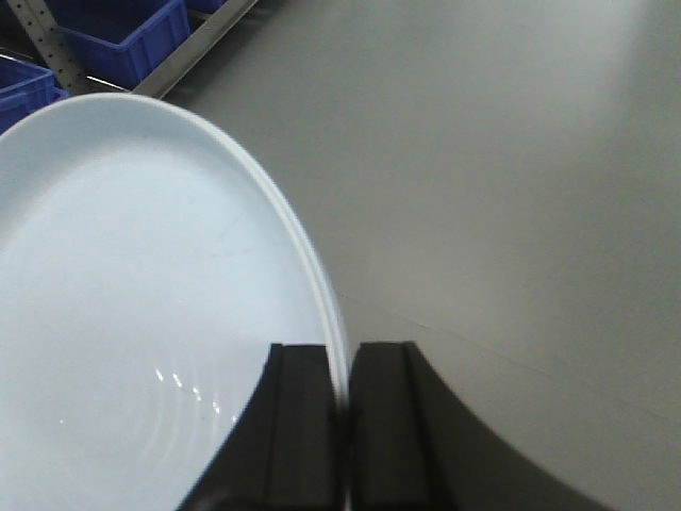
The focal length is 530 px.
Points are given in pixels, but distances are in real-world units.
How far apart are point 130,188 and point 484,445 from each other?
164 millimetres

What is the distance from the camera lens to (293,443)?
8.2 centimetres

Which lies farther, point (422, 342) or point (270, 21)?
point (270, 21)

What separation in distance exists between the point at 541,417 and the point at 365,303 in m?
0.477

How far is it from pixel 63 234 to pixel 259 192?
0.093m

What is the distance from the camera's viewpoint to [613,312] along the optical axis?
1.176m

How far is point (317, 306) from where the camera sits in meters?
0.121

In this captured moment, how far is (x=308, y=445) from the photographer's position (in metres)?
0.081

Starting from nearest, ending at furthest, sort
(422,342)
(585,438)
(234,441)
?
(234,441)
(585,438)
(422,342)

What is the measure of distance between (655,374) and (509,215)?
52.6 centimetres

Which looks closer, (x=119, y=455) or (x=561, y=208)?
(x=119, y=455)

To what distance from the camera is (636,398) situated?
41.13 inches

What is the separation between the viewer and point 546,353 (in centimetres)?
114.4

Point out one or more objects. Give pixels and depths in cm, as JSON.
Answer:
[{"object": "plates", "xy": [139, 309], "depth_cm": 19.6}, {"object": "grey floor", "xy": [511, 160], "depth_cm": 157.8}]

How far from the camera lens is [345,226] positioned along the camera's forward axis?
153.8 cm

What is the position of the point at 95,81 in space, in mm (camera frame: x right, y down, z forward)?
(-665, -427, 1443)

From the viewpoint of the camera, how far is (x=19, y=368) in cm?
18.1

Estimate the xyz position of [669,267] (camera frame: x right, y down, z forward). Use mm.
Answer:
(759, 68, 1222)
